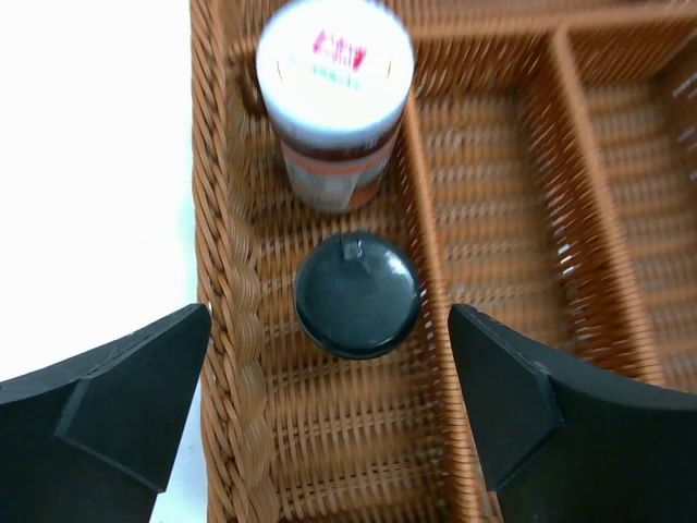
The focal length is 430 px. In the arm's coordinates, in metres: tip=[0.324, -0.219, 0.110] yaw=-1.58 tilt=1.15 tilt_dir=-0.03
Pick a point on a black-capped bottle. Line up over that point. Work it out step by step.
Black-capped bottle: pixel (356, 294)
Going straight down, the gripper lands at: (327, 314)
Gap right in the image ≈ 0.010 m
Gap up in the image ≈ 0.004 m
Image right, in the arm's axes = (cos(yaw), sin(yaw)) = (cos(-1.58), sin(-1.58)) = (-0.009, -1.000)
Image up, in the arm's axes = (-sin(yaw), cos(yaw)) = (1.000, -0.009)
Move = gap right · image right + gap up · image up = 0.010 · (-0.009, -1.000) + 0.004 · (1.000, -0.009) = (0.004, -0.010) m
Goal = tip + move = (0.324, -0.219) + (0.004, -0.010) = (0.328, -0.229) m
Length of the move = √(0.004² + (-0.010)²) = 0.011 m
Lined up before moving (within 0.02 m)? 0.011 < 0.02, so yes
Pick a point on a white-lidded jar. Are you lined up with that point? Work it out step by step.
White-lidded jar: pixel (334, 76)
Going straight down, the gripper lands at: (327, 314)
Gap right in the image ≈ 0.003 m
Gap up in the image ≈ 0.091 m
Image right, in the arm's axes = (cos(yaw), sin(yaw)) = (cos(-1.58), sin(-1.58)) = (-0.009, -1.000)
Image up, in the arm's axes = (-sin(yaw), cos(yaw)) = (1.000, -0.009)
Move = gap right · image right + gap up · image up = 0.003 · (-0.009, -1.000) + 0.091 · (1.000, -0.009) = (0.091, -0.004) m
Goal = tip + move = (0.324, -0.219) + (0.091, -0.004) = (0.415, -0.223) m
Length of the move = √(0.091² + (-0.004)²) = 0.091 m
Lined up (within 0.02 m)? 0.091 ≥ 0.02, so no
